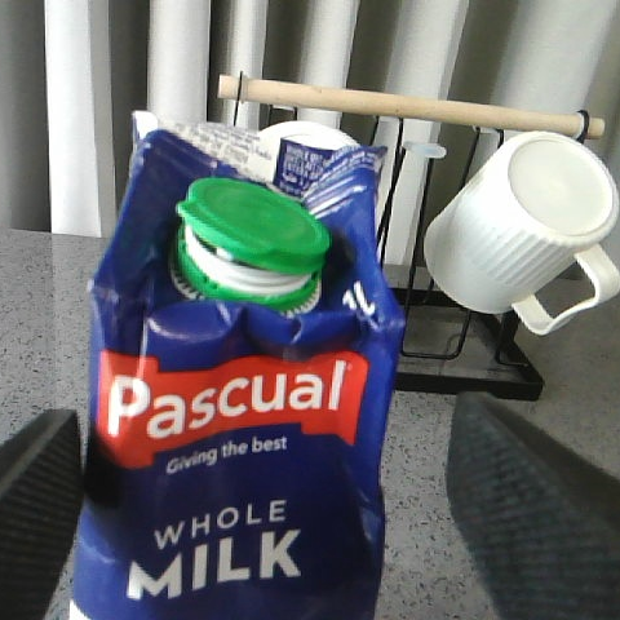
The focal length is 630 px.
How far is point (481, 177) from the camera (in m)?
0.372
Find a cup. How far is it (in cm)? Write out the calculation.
Pixel: (536, 209)
Edge pixels: (476, 310), (605, 167)
Size in the image = √((605 − 476)² + (310 − 167)²) = 193 px
True size ≈ 11.5 cm
Depth = focal length × true size ÷ size in the image = 630 × 11.5 ÷ 193 = 37.5 cm
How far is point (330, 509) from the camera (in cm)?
13.2
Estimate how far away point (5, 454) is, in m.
0.088
